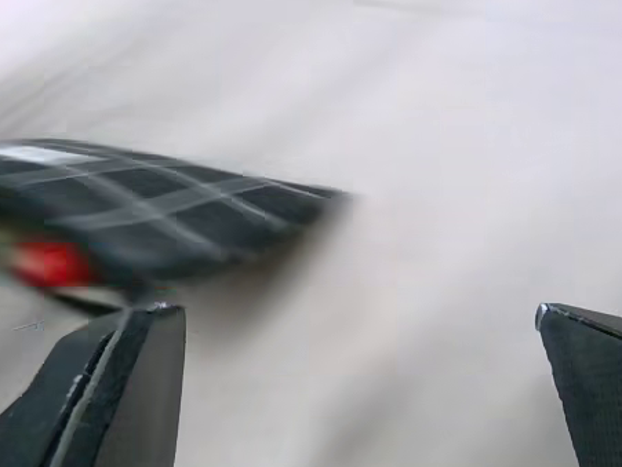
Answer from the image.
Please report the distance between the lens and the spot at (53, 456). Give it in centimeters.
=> 5.4 centimeters
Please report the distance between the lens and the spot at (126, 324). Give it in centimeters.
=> 7.6 centimeters
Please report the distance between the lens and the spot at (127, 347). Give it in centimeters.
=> 7.0 centimeters
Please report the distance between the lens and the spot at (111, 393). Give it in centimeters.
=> 6.3 centimeters
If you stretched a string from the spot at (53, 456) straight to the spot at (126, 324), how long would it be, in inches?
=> 0.9 inches
